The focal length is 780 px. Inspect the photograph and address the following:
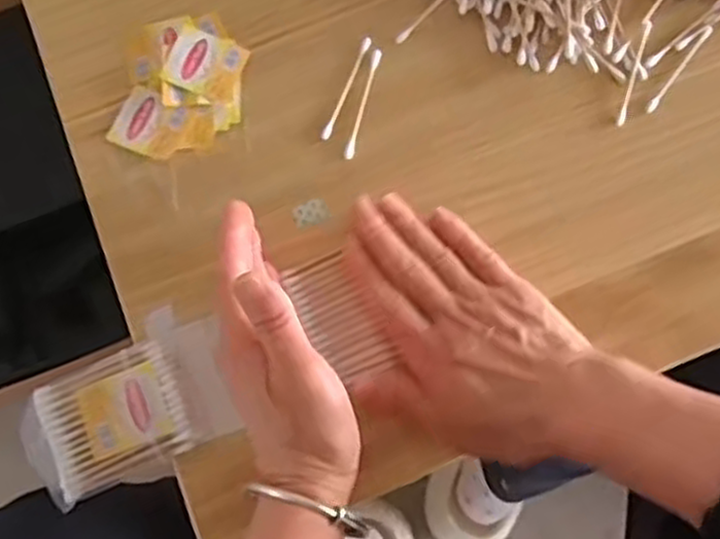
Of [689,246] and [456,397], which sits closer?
[456,397]

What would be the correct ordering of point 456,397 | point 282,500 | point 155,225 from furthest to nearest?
point 155,225 → point 456,397 → point 282,500

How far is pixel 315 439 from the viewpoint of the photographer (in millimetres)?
357

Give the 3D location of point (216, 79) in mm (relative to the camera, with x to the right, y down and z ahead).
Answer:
(-90, -119, 486)

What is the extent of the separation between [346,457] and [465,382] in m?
0.076

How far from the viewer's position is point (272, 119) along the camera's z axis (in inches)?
19.09

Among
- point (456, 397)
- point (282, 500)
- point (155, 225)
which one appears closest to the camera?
point (282, 500)

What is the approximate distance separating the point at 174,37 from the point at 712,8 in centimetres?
35.2

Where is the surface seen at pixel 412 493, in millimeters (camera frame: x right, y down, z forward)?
(65, 275, 978)

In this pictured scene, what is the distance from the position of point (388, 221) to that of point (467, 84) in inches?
4.43

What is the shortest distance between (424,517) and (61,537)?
20.93 inches

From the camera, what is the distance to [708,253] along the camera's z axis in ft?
1.547

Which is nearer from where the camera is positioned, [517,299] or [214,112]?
[517,299]

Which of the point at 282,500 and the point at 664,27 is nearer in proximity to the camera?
the point at 282,500

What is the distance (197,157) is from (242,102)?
4.5 cm

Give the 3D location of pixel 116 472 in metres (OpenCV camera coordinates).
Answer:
(-0.133, 0.111, 0.435)

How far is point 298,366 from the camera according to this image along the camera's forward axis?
35.7 cm

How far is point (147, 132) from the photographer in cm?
48.1

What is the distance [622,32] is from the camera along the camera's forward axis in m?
0.500

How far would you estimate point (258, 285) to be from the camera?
0.356 m

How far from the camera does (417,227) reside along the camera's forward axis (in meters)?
0.452

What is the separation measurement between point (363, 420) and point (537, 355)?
98mm

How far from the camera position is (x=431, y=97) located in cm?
49.1
